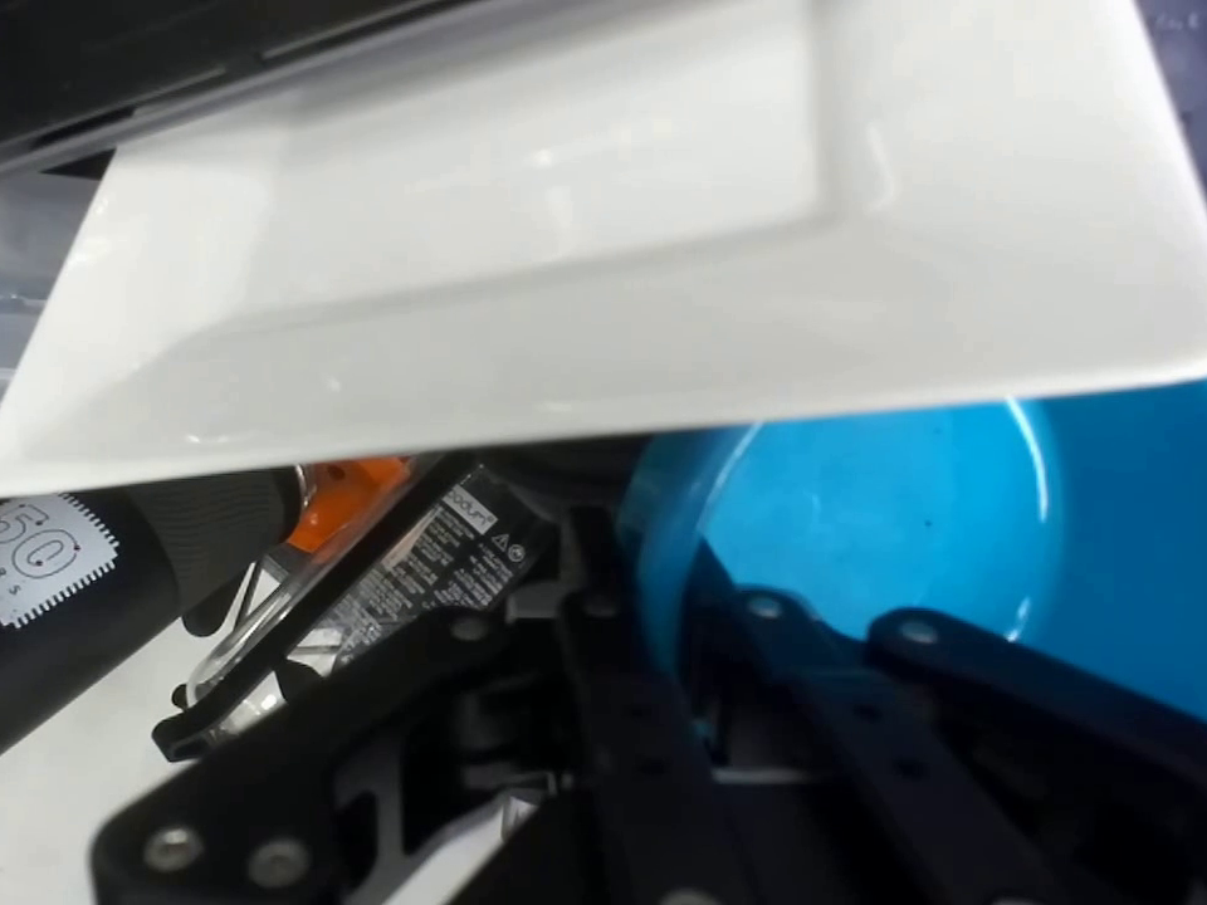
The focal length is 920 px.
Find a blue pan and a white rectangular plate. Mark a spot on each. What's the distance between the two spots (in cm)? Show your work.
Blue pan: pixel (874, 517), depth ≈ 18.8 cm
White rectangular plate: pixel (547, 289), depth ≈ 14.4 cm
Offset in the image plane ≈ 8.0 cm
Depth offset = 18.8 - 14.4 = 4.4 cm
Distance = √(offset in the image plane² + depth offset²) = √(8.0² + 4.4²) = 9.1 cm
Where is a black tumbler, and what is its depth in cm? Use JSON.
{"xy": [30, 615], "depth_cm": 30.6}
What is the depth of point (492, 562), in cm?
33.0
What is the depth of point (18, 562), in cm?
31.0
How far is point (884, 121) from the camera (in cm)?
12.9
